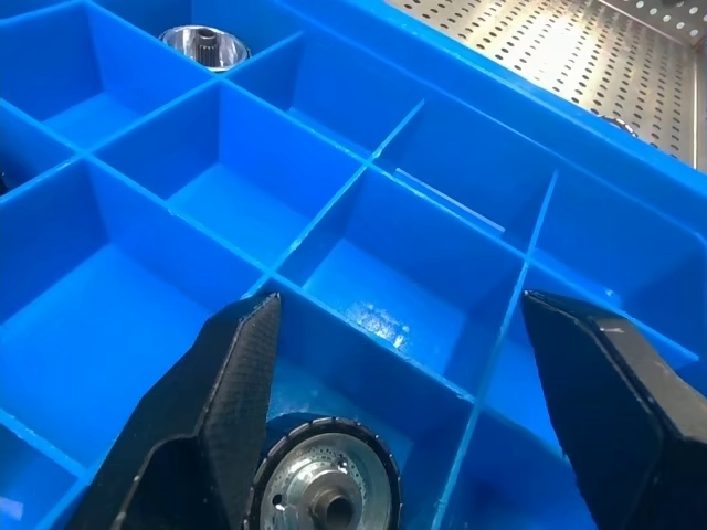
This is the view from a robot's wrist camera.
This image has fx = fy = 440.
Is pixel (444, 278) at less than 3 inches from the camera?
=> No.
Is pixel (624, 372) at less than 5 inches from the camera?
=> Yes.
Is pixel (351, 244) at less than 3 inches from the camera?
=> No.
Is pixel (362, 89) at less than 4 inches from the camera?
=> No.
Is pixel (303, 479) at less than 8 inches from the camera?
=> Yes.
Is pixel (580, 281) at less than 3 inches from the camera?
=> No.
